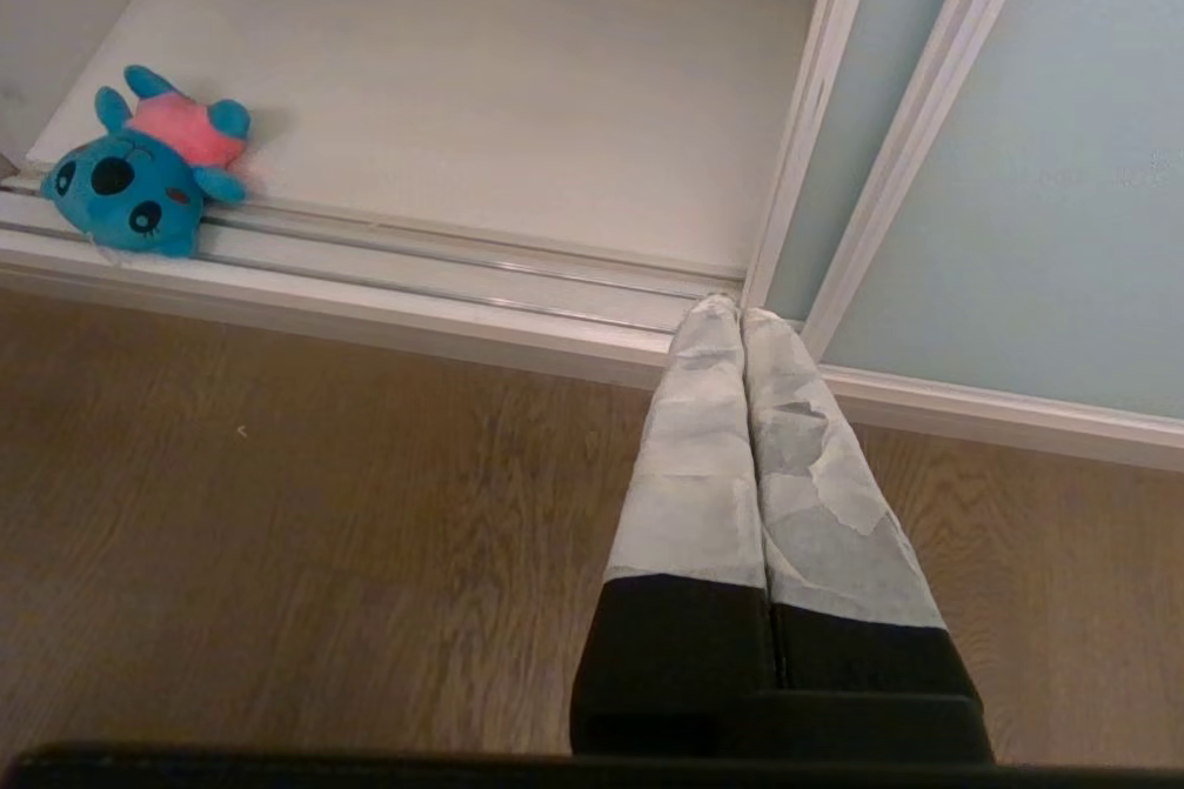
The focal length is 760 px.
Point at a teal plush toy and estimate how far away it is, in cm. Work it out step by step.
Position in the image: (129, 185)
Endpoints: (108, 246), (198, 103)
Size in the image = sqrt((198 - 108)^2 + (246 - 103)^2) = 169 px
Real size ≈ 14.8 cm
Distance = focal length * real size / size in the image = 760 * 14.8 / 169 = 66.6 cm
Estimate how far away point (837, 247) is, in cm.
54.7
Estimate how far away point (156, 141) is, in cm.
64.8
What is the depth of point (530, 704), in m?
0.610
